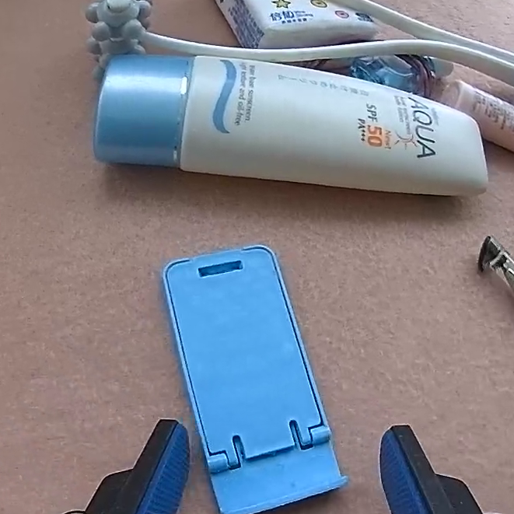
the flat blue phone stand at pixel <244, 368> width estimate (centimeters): 3.6
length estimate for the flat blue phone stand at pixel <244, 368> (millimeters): 77
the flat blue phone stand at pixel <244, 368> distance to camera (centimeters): 13.4
